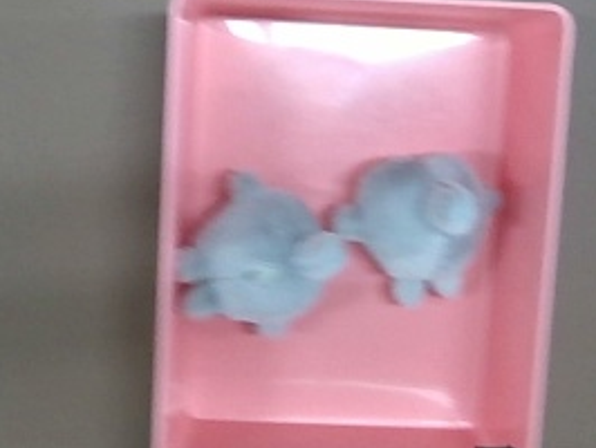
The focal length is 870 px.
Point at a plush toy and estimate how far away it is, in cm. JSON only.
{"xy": [261, 263], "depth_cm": 55.9}
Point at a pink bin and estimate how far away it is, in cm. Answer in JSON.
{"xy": [292, 88], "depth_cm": 61.9}
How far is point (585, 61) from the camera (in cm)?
61.8
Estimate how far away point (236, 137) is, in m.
0.62
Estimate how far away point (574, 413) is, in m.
0.65
